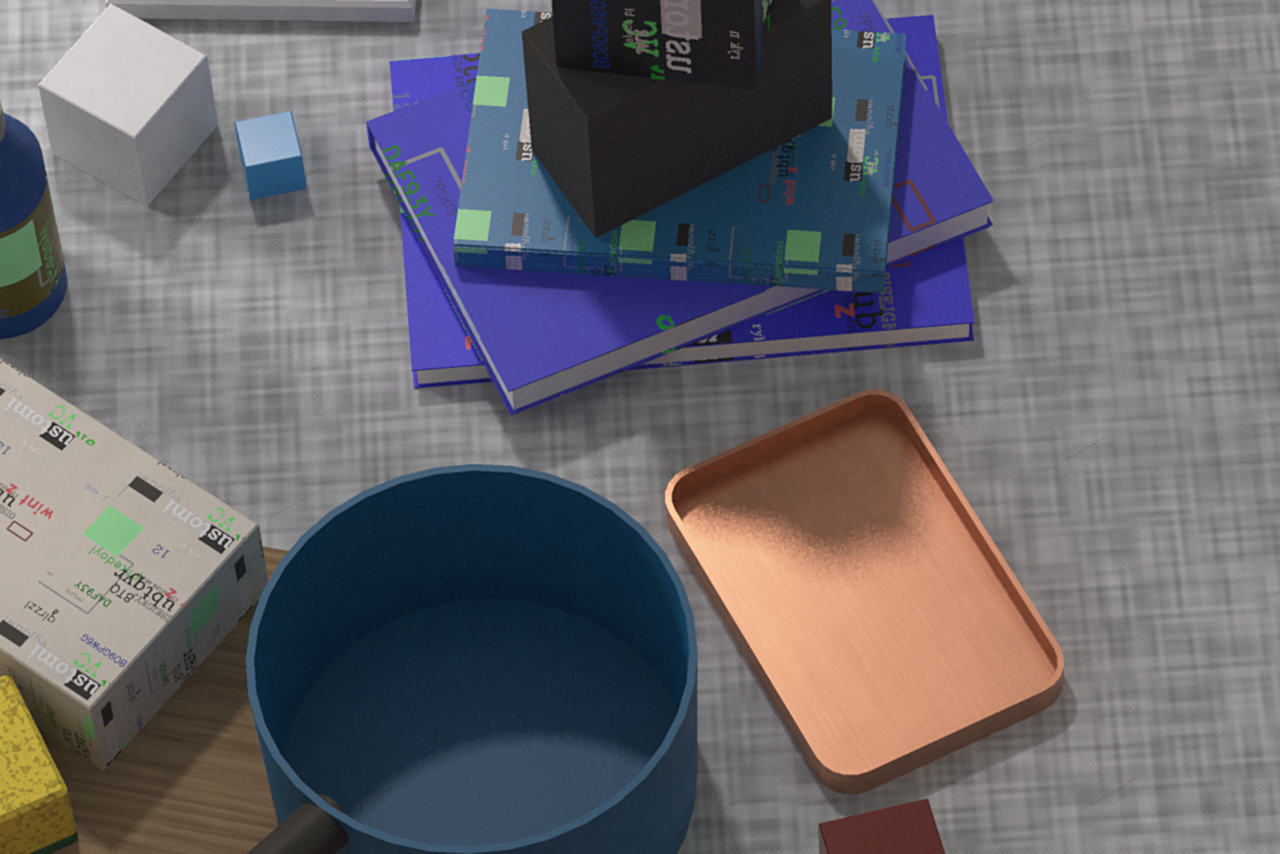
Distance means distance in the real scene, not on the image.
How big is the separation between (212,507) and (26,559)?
7.5 cm

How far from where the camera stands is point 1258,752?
2.332 metres

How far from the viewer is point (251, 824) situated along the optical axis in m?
2.328

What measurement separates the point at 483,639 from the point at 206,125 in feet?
0.907

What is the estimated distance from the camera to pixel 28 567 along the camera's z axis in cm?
233.7

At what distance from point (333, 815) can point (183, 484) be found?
193 mm

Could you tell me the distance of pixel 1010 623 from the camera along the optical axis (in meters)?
2.363

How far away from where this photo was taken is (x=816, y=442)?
7.914 ft

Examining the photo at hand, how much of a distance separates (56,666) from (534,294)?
257 mm

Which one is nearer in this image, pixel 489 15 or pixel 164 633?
pixel 164 633

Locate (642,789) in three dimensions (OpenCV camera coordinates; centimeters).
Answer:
(0.1, 13.5, 222.9)

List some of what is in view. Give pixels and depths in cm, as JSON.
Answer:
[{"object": "tray", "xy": [864, 591], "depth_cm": 237.4}, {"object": "box", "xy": [668, 124], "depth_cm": 238.1}]

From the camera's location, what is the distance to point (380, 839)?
221.4 cm

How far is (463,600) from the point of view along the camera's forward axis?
237.4cm

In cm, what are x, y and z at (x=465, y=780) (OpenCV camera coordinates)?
(-6.8, 13.7, 233.1)

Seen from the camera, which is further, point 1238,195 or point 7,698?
point 1238,195

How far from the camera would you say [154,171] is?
8.132ft
